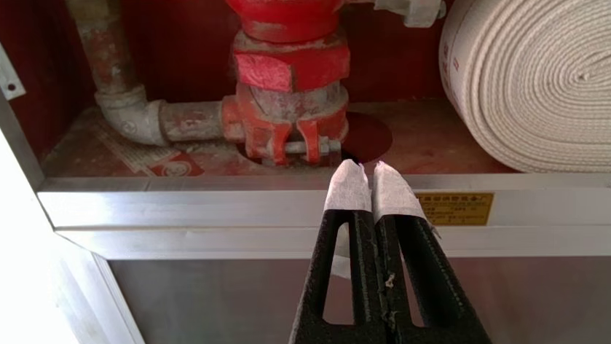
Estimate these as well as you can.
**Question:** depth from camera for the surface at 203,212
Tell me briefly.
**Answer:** The camera is 38.5 centimetres from the surface at 203,212.

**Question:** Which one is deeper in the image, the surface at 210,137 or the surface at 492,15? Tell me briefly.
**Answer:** The surface at 210,137 is further.

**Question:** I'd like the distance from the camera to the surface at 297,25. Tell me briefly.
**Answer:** That's 34.2 centimetres.

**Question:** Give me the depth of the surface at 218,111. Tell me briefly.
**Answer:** Somewhere near 42.6 centimetres.

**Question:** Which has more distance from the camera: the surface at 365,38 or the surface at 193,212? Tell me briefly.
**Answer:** I think the surface at 365,38.

